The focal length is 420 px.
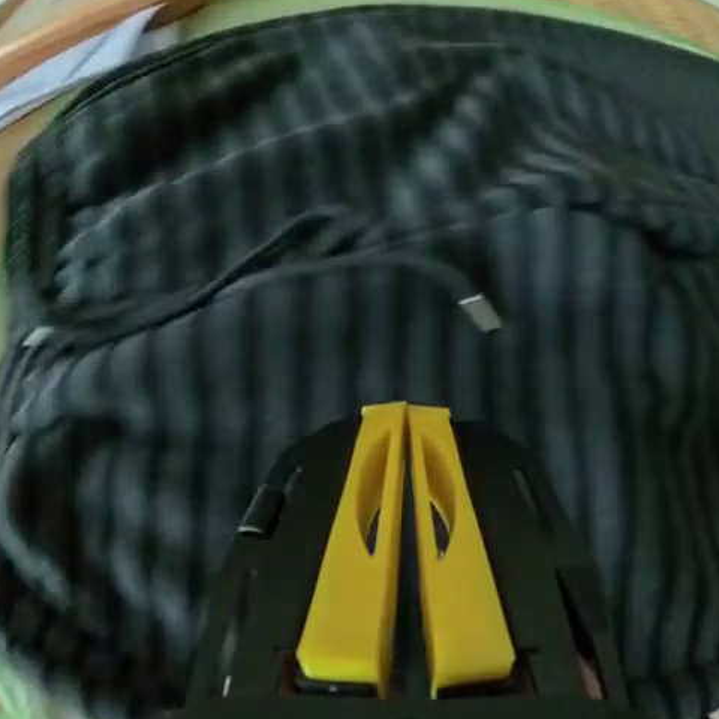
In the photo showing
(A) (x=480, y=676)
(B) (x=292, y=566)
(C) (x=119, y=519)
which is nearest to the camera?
(A) (x=480, y=676)

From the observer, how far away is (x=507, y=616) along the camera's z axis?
6.1 centimetres

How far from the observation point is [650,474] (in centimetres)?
19.7

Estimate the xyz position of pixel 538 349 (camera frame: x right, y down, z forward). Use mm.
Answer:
(102, -8, 229)

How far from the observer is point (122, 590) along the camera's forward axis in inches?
7.35

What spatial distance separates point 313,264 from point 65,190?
217mm

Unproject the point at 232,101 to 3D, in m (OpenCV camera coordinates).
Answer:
(-0.102, -0.204, 0.296)

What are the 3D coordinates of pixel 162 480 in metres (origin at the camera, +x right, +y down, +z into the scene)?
(-0.106, 0.060, 0.205)

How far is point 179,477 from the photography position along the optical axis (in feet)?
0.673

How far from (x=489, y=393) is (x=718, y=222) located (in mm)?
250

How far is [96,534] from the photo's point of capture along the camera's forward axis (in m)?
0.196

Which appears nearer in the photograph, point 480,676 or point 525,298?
point 480,676

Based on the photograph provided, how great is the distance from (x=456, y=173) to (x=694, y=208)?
19.1cm

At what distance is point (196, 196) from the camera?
25.9cm

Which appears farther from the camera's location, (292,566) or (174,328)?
(174,328)

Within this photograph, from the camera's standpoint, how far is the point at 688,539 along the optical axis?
185mm

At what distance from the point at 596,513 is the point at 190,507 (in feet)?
0.722

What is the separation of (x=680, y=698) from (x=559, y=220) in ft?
0.993

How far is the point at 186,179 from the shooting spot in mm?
260

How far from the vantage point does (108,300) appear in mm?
241

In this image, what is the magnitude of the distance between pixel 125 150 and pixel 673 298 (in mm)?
390

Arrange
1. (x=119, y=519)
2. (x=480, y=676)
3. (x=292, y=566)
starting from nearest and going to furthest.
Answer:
(x=480, y=676), (x=292, y=566), (x=119, y=519)
